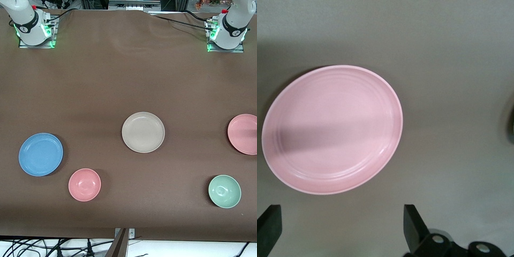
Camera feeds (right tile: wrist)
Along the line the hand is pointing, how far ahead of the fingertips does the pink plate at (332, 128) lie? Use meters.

0.142 m from the fingertips.

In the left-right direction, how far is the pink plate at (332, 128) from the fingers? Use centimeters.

It comes to 2.5 cm to the left.

